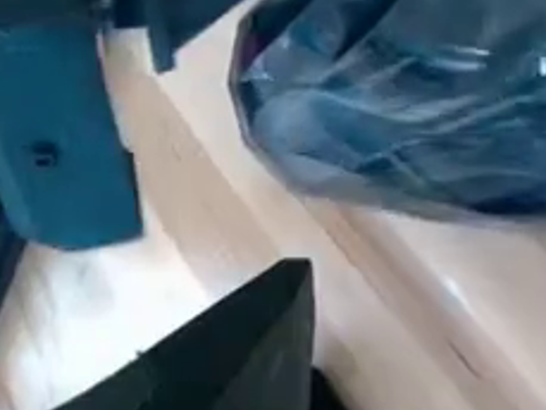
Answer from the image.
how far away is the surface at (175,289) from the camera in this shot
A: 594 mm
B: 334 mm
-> B
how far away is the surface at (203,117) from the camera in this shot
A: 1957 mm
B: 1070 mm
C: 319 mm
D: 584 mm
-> C
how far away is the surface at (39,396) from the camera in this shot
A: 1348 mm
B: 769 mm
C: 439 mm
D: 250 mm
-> C
